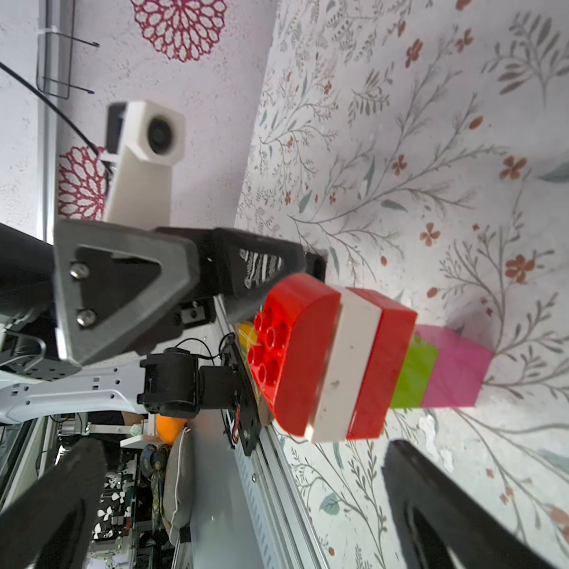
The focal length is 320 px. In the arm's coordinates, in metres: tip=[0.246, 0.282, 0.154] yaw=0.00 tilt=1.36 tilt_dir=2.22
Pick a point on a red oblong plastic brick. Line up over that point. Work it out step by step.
Red oblong plastic brick: pixel (298, 316)
Where the gripper would land: (561, 454)
Error right in the picture ≈ -0.008 m
Error up in the picture ≈ 0.047 m
Picture right, in the arm's axes = (cos(yaw), sin(yaw)) = (cos(0.00), sin(0.00)) = (1.000, 0.000)
Picture up, in the arm's axes = (-sin(yaw), cos(yaw)) = (0.000, 1.000)
Move = error right × picture right + error up × picture up = -0.008 × (1.000, 0.000) + 0.047 × (0.000, 1.000) = (-0.008, 0.047) m
Goal = tip + move = (0.246, 0.282) + (-0.008, 0.047) = (0.238, 0.329) m
Length of the move = √((-0.008)² + 0.047²) = 0.048 m
Already lined up (within 0.02 m)? 0.048 ≥ 0.02, so no
